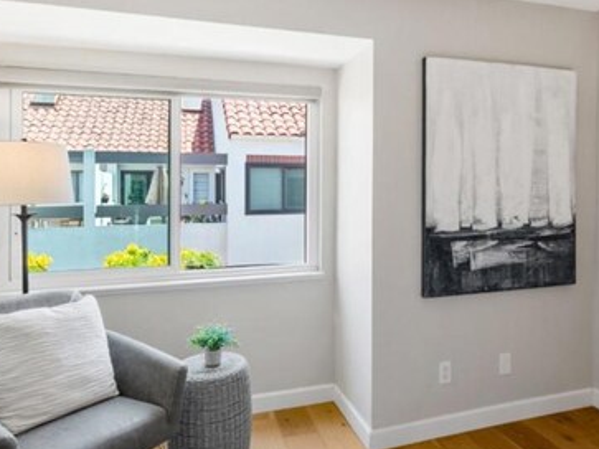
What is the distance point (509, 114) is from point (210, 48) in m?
1.62

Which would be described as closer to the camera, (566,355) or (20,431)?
(20,431)

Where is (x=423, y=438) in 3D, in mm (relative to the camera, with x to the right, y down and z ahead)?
(668, 1151, 2547)

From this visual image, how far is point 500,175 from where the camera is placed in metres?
2.63

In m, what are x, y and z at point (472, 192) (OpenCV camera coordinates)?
(0.92, -0.17, 2.60)

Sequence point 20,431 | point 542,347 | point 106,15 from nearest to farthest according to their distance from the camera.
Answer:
point 20,431
point 106,15
point 542,347

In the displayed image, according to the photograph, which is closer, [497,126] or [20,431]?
[20,431]

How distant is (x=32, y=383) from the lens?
1.90m

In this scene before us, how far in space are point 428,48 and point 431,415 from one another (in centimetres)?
193

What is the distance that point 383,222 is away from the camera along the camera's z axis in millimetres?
2531

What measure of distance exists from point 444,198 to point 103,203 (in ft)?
6.18

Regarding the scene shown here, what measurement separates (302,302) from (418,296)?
0.80 m

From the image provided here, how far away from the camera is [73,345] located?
2.05m

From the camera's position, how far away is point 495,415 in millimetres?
2674

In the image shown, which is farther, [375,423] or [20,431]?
[375,423]

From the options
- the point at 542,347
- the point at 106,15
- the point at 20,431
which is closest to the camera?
the point at 20,431

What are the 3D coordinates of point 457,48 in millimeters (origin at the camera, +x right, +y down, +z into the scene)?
(836, -910, 2642)

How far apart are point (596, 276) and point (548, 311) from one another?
15.5 inches

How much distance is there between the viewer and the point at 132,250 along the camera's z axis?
297 centimetres

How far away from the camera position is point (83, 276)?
113 inches

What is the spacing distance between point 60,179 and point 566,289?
272cm

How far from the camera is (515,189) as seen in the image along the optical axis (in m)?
2.66

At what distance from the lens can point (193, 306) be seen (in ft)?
9.59
